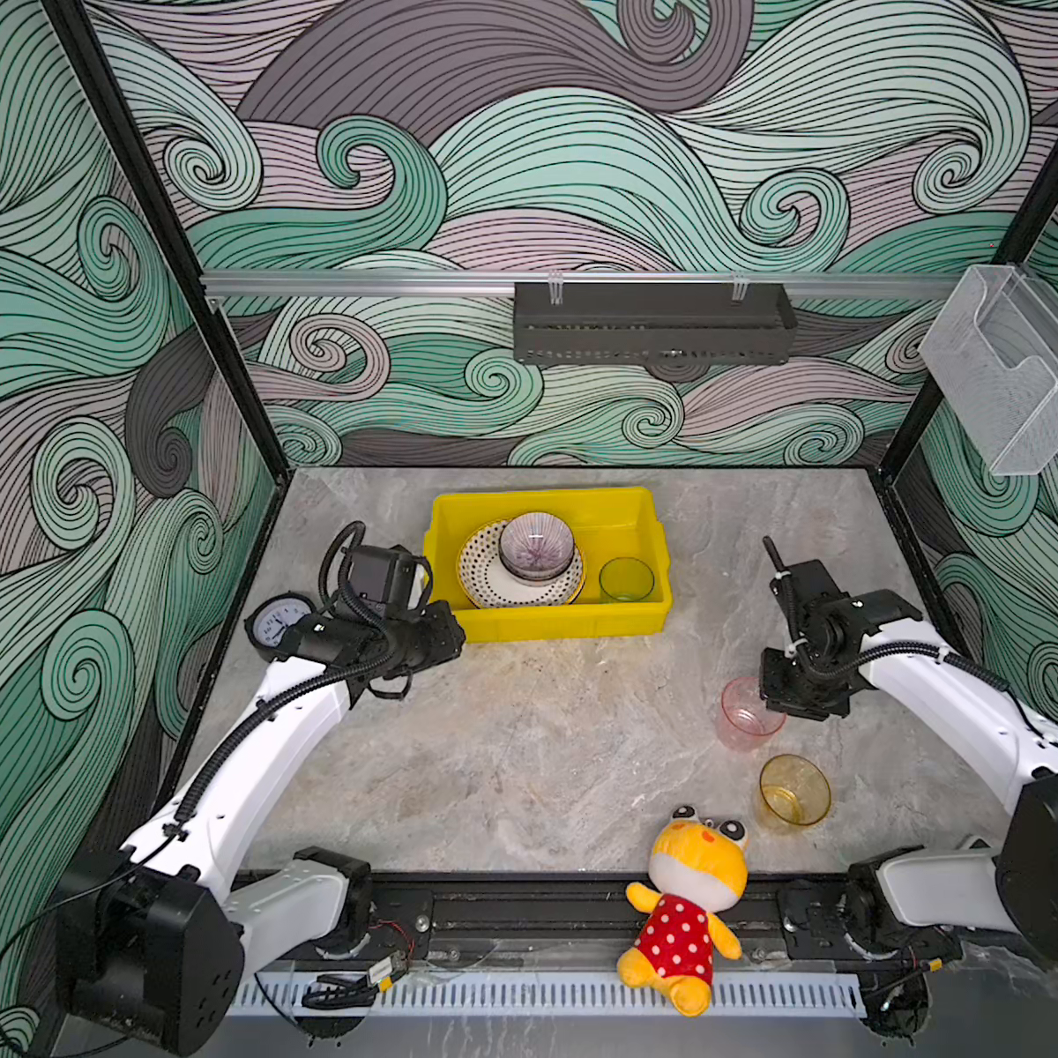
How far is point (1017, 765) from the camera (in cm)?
44.9
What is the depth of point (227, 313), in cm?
102.5
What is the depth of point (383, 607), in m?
0.612
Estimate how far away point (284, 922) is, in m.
0.551
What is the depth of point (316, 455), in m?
1.256
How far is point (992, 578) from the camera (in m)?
0.996
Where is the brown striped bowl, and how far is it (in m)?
(533, 546), 1.025 m
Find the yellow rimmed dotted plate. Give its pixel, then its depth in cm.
(483, 578), 102.7 cm
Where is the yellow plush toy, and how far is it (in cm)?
(698, 870), 71.8 cm
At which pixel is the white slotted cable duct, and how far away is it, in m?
(804, 994), 0.710 m
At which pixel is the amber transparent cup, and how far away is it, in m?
(794, 797), 0.835 m
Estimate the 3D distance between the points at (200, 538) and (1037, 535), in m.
1.248
